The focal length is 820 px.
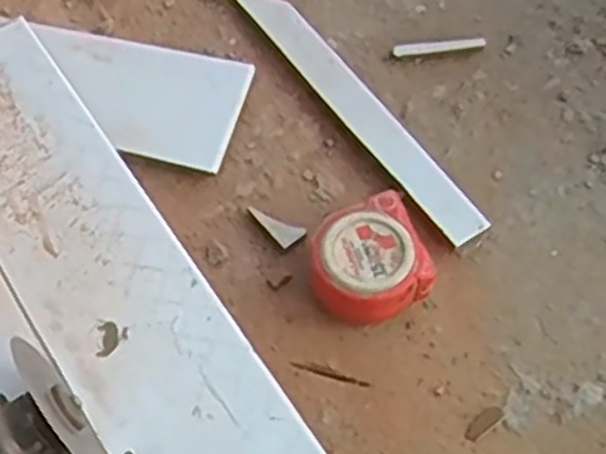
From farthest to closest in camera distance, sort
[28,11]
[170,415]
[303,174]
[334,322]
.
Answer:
[28,11], [303,174], [334,322], [170,415]

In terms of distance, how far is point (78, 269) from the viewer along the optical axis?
54.2cm

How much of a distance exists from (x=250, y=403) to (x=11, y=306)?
169 millimetres

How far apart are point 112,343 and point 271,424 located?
0.377ft

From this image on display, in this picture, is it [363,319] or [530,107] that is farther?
[530,107]

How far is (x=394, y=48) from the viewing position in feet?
2.129

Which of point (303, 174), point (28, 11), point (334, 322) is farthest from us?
point (28, 11)

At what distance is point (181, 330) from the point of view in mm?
521

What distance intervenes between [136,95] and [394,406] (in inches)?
11.89

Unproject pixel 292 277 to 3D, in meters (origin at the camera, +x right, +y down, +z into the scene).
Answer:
(-0.007, 0.035, 0.564)

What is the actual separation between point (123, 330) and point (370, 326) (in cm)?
16.1

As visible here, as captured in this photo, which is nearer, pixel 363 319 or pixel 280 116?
pixel 363 319

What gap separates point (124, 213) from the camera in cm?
55.9

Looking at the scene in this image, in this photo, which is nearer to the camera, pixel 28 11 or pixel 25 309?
pixel 25 309

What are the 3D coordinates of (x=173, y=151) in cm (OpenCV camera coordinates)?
(-9.5, -5.6, 60.4)

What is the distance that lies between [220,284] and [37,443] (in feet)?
0.574

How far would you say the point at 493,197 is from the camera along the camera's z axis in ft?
1.939

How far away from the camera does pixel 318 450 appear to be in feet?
1.598

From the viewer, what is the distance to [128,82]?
2.079 feet

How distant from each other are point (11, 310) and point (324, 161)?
243 millimetres

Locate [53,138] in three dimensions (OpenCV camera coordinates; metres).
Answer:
(-0.182, -0.064, 0.592)

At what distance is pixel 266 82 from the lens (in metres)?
0.642

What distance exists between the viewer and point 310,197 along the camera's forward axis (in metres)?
0.595
